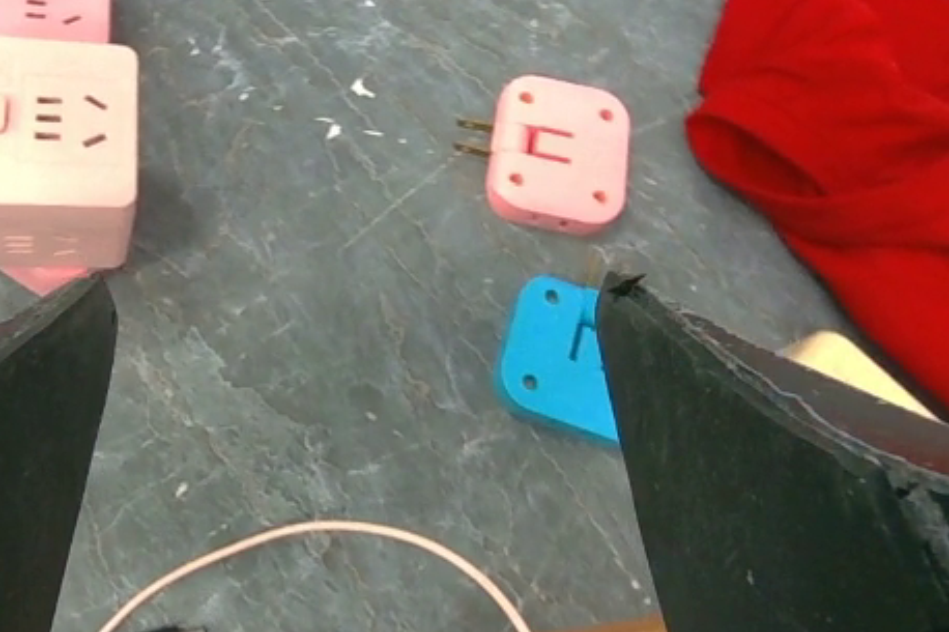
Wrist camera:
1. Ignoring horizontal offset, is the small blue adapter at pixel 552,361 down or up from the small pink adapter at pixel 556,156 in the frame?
down
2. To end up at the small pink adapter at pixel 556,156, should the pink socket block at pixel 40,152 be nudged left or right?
right
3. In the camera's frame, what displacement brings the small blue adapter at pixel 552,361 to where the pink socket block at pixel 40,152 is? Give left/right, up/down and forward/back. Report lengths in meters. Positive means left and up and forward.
[0.171, 0.077, -0.066]
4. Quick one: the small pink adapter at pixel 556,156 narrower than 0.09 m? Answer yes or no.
Yes
